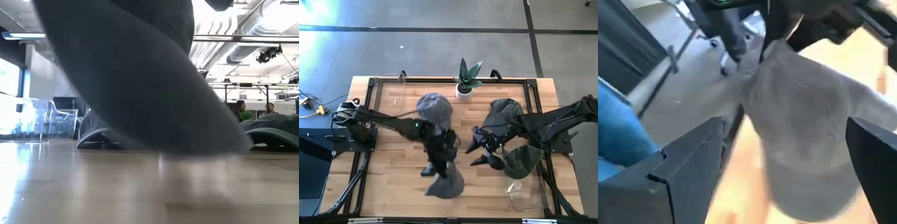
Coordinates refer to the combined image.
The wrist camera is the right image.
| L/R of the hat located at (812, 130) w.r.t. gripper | Right. |
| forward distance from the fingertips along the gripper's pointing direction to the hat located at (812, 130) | 3 inches. |
